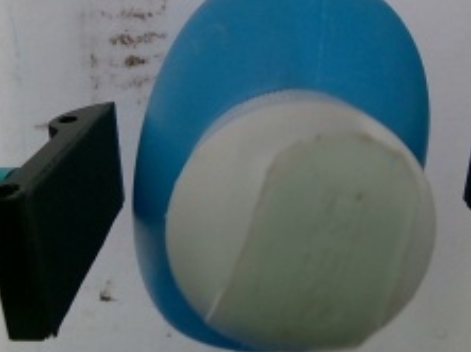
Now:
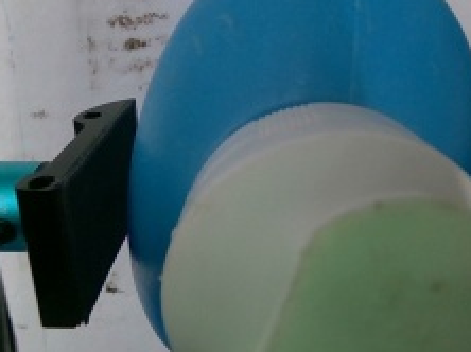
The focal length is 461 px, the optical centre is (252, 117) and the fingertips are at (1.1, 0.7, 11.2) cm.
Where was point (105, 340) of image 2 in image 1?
out of view
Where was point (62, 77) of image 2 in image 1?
[65, 91]
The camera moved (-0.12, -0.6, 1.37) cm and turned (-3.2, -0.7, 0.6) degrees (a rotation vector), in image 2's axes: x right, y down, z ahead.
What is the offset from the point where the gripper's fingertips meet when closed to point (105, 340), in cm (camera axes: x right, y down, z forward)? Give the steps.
Match in image 1: out of view, so can't triangulate
Estimated depth ~ 26.1 cm
Right of the camera ~ -8.4 cm
Down from the camera ~ 12.8 cm
From the fingertips = (right, down, depth) - fingertips = (-8.4, 12.8, 26.1) - (1.1, 0.7, 11.2) = (-9.5, 12.1, 14.9) cm
Between the fingers? no
